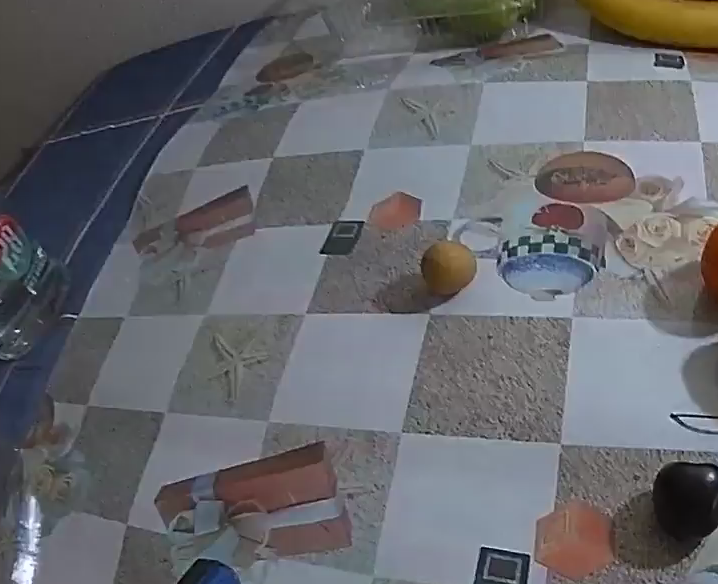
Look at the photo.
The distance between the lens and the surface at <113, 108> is 611 millimetres.
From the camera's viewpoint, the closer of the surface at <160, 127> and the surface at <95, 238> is the surface at <95, 238>.
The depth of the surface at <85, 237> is 461 millimetres.
